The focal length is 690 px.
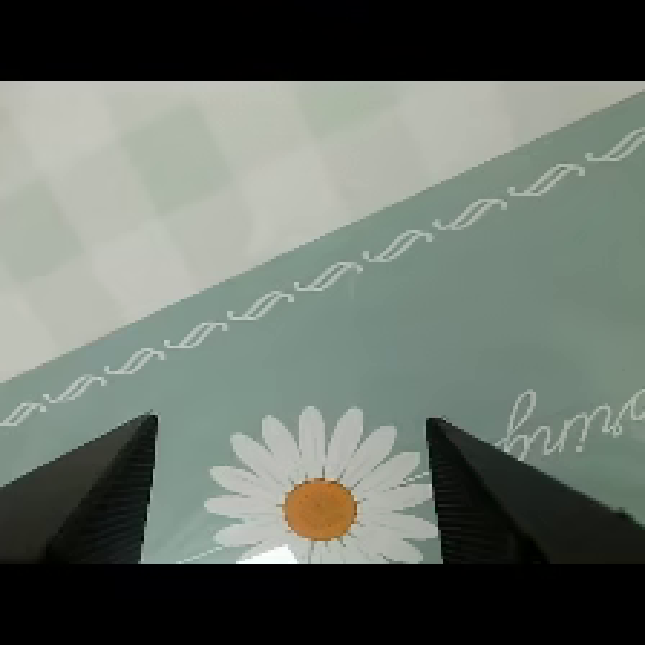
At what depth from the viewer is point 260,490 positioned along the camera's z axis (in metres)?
0.36

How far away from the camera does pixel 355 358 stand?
1.095ft

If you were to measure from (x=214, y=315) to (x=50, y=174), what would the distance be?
9.8cm

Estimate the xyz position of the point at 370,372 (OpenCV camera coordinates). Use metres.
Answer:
(0.034, 0.019, 0.336)

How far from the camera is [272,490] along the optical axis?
360 millimetres

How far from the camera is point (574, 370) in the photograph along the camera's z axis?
33.0 centimetres

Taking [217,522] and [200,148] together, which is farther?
[217,522]

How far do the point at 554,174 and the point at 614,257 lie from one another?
0.05 metres

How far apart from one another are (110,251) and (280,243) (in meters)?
0.08

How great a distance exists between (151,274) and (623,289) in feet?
0.72

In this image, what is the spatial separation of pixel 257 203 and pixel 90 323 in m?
0.10

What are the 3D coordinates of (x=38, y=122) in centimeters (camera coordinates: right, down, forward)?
(-11.6, -9.4, 30.6)

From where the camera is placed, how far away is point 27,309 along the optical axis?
1.098 ft

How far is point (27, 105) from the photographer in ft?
1.00

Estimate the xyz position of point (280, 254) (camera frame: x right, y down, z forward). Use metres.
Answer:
(-0.009, -0.036, 0.319)

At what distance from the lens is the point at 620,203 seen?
304mm

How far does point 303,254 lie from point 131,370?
4.08 inches

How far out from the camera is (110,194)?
1.032ft

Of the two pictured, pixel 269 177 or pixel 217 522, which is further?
pixel 217 522

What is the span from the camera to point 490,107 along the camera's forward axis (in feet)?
0.96
